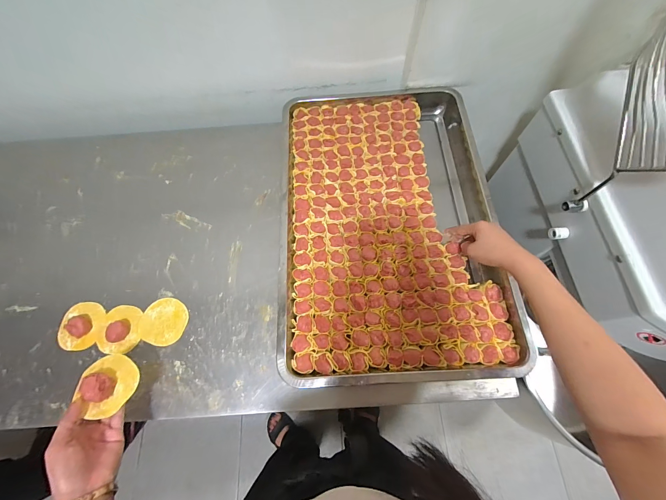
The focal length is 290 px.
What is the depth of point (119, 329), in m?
0.485
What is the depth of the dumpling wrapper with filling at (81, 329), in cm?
51.2
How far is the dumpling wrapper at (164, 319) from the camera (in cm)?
51.1
